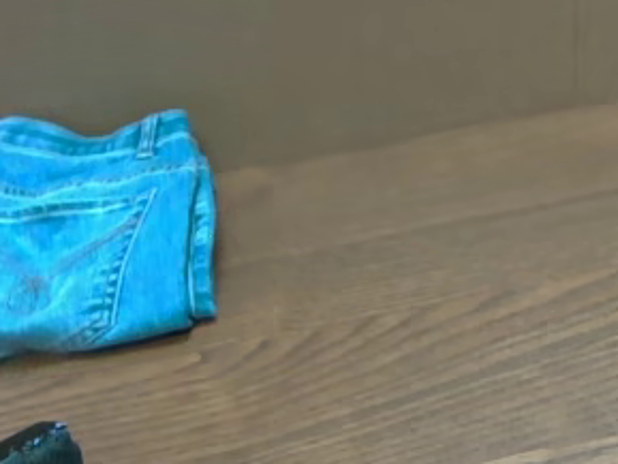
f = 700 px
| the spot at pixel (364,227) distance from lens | 500 millimetres |
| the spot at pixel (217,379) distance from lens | 391 millimetres |
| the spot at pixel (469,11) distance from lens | 559 millimetres |
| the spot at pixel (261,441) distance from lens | 343 millimetres |
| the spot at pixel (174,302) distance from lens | 427 millimetres |
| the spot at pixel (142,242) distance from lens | 454 millimetres |
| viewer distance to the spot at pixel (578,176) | 494 millimetres |
